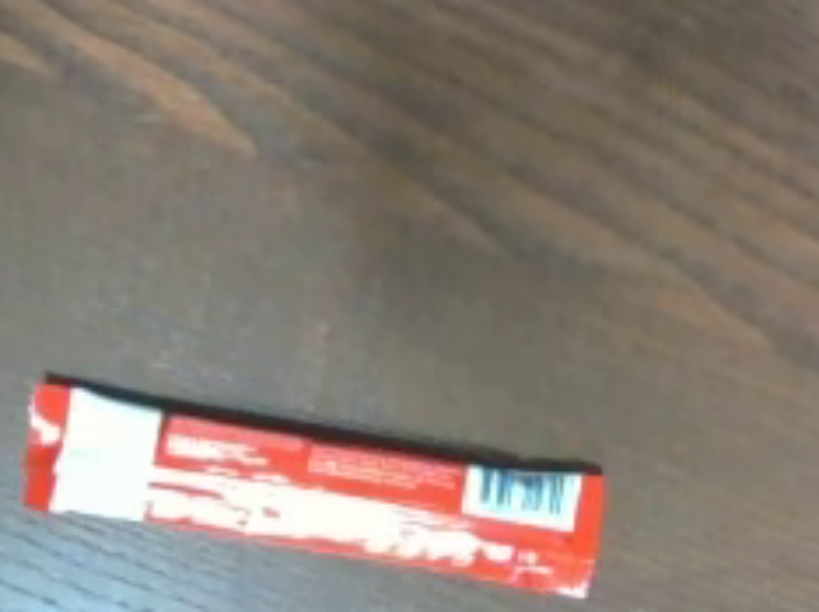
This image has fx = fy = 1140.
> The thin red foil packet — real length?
My estimate is 6.3 inches.
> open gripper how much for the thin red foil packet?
Looks like 1.3 inches.
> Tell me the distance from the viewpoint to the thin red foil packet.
Depth: 12.4 inches.
